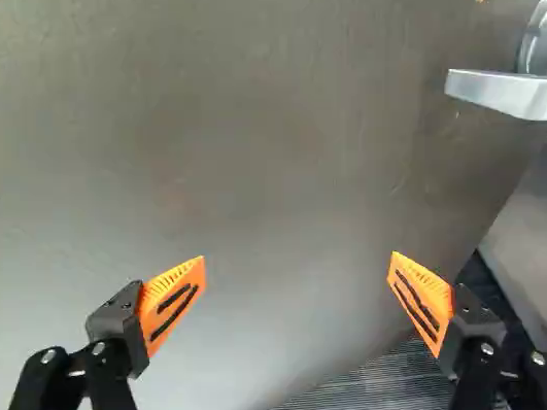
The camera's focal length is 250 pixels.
Prompt: Is the gap between the camera and the round plate at (543, 24) smaller than 8cm?
Response: No.

Prompt: Identify the one closer to the camera: the surface at (365, 92) or the surface at (103, 318).
Response: The surface at (103, 318).

Prompt: is the surface at (350, 258) further away than 50cm from cam
Response: No.

Prompt: Depth estimate for the handle at (525, 94), please. Roughly is fine.
Response: About 11cm.

Prompt: In this picture, how far from the camera is the surface at (130, 60)? Roughly is fine.
Response: About 10cm.

Prompt: How far is the surface at (12, 102) from where the picture was taken? Roughly is fine.
Response: About 10cm.

Prompt: Tell me how far into the scene the surface at (108, 229) sits, measured from the camera. Roughly is fine.
Response: About 15cm.

Prompt: Using depth, how far is the round plate at (543, 24) from the handle at (525, 94)? Roughly is fine.
Response: About 7cm.

